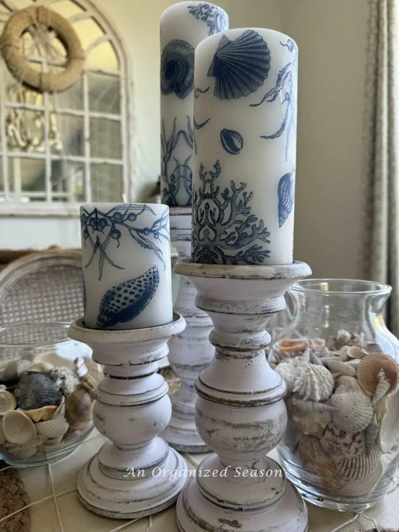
Query: What's the physical length of the medium white pillar candle seen at <244, 148> in metres? A rough figure will do. Just the number.
Result: 0.17
Query: Is the distressed white candle holder seen at <187, 345> the larger one, or is the candle holder base seen at <131, 424>?
Result: distressed white candle holder
Query: What depth would a depth sensor at the camera report for the distressed white candle holder seen at <187, 345> in metres? A rough figure will do. Just the number.
Result: 0.56
